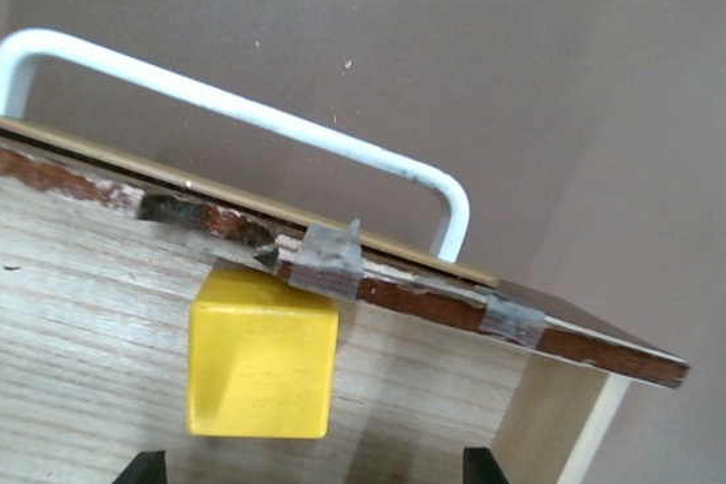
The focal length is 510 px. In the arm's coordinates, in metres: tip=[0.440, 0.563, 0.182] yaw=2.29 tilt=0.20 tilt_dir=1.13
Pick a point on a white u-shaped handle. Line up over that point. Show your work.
White u-shaped handle: at (14, 59)
Where the gripper would land: (315, 435)
Error right in the image ≈ -0.088 m
Error up in the image ≈ 0.125 m
Image right, in the arm's axes = (cos(yaw), sin(yaw)) = (cos(2.29), sin(2.29)) = (-0.659, 0.752)
Image up, in the arm's axes = (-sin(yaw), cos(yaw)) = (-0.752, -0.659)
Move = error right × image right + error up × image up = -0.088 × (-0.659, 0.752) + 0.125 × (-0.752, -0.659) = (-0.036, -0.149) m
Goal = tip + move = (0.440, 0.563) + (-0.036, -0.149) = (0.404, 0.414) m
Distance to move = √((-0.036)² + (-0.149)²) = 0.153 m
Already lined up (within 0.02 m)? 0.153 ≥ 0.02, so no
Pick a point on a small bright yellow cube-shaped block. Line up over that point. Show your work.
Small bright yellow cube-shaped block: at (263, 335)
Where the gripper would land: (315, 435)
Error right in the image ≈ -0.015 m
Error up in the image ≈ 0.039 m
Image right, in the arm's axes = (cos(yaw), sin(yaw)) = (cos(2.29), sin(2.29)) = (-0.659, 0.752)
Image up, in the arm's axes = (-sin(yaw), cos(yaw)) = (-0.752, -0.659)
Move = error right × image right + error up × image up = -0.015 × (-0.659, 0.752) + 0.039 × (-0.752, -0.659) = (-0.019, -0.037) m
Goal = tip + move = (0.440, 0.563) + (-0.019, -0.037) = (0.421, 0.526) m
Distance to move = √((-0.019)² + (-0.037)²) = 0.042 m
Already lined up (within 0.02 m)? 0.042 ≥ 0.02, so no
